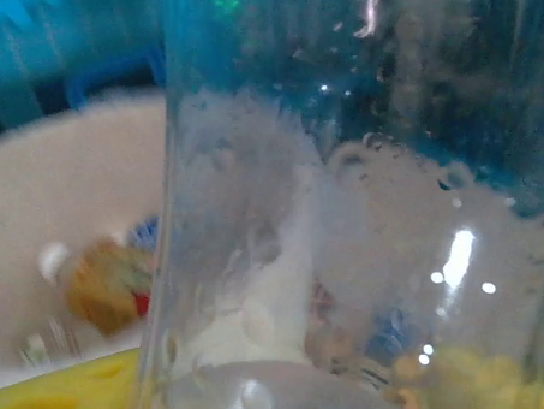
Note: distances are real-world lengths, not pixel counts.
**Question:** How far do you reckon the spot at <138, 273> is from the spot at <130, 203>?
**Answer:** 4.9 inches

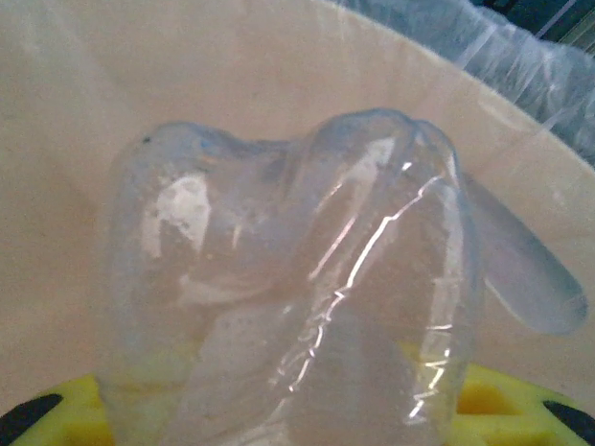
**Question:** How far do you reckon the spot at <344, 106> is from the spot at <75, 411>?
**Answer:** 4.3 inches

